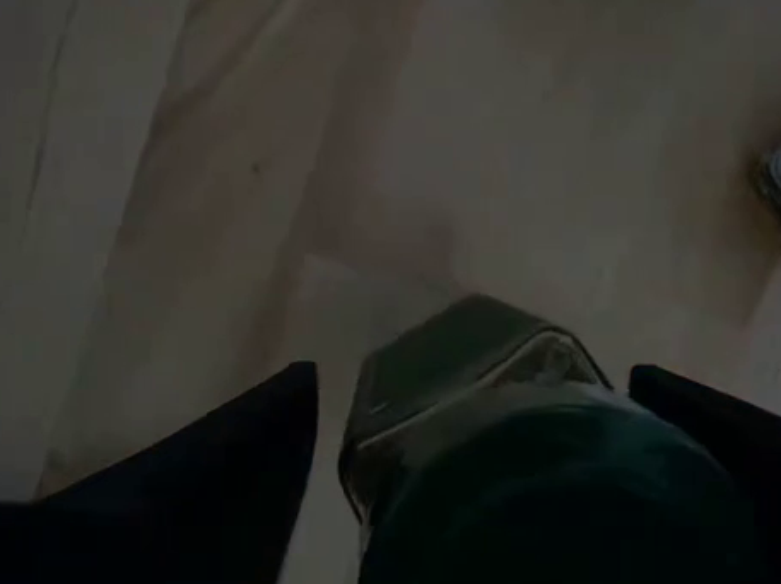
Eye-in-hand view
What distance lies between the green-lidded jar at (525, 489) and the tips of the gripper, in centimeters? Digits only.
4.6
